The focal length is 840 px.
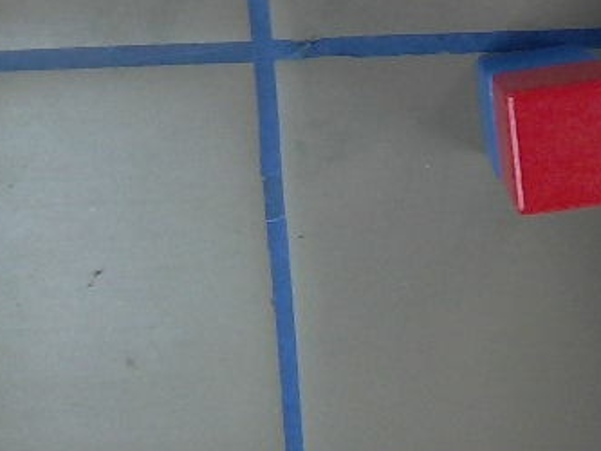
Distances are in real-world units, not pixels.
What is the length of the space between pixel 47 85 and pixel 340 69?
140mm

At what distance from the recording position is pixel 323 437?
468 mm

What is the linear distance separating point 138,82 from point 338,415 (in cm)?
20.5

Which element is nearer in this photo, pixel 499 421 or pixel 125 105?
pixel 125 105

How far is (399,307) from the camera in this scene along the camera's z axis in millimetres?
440

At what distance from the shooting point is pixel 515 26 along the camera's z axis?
0.389 m

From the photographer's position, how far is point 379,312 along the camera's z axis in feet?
1.448

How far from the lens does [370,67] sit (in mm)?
402

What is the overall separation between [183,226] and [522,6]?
200mm

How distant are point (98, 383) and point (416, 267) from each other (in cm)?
18.2

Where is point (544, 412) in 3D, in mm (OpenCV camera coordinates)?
(134, 103, 451)

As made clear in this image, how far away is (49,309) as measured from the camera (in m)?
0.458

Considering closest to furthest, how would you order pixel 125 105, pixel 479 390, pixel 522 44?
1. pixel 522 44
2. pixel 125 105
3. pixel 479 390

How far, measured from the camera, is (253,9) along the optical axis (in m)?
0.399

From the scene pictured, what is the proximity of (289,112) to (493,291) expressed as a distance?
14.0 centimetres

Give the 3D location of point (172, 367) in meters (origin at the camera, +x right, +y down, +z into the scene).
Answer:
(-0.067, 0.076, 0.462)

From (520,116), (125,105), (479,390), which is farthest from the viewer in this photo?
(479,390)

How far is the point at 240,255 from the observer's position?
0.438 metres

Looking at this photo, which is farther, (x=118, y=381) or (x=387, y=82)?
(x=118, y=381)

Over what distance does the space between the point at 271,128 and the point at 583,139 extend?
0.164 metres

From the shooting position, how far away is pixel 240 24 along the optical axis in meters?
0.402

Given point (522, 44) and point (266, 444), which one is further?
point (266, 444)

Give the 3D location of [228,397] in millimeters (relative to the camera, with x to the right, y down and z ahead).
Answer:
(-38, 93, 465)
